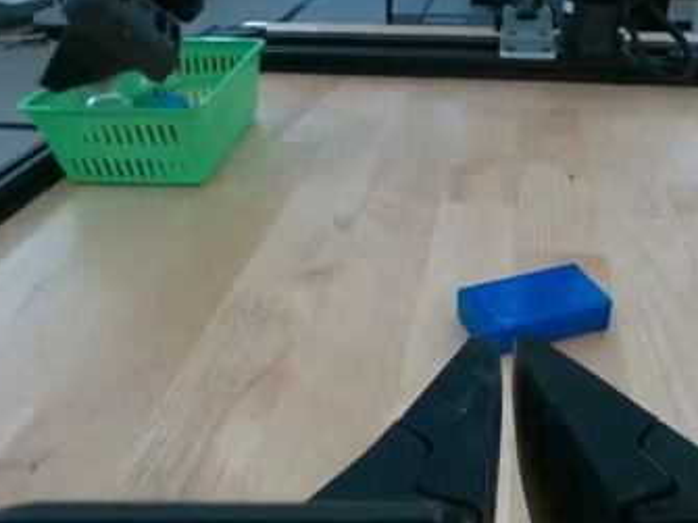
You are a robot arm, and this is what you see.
Question: What's the range from the camera to the spot at (132, 176)? In cm, please.
Answer: 44.7 cm

Question: From where this photo was taken, how far away is the spot at (419, 198)? In cm, please.
Answer: 41.2 cm

Question: What's the camera depth reading for the spot at (417, 234)? In cm, please.
Answer: 37.9 cm

Question: Could you estimate how far the spot at (132, 246) is from the camera? In cm, please.
Answer: 39.1 cm

Question: From where the camera stands, is the spot at (505, 503) or the spot at (515, 228) closer?
Answer: The spot at (505, 503)

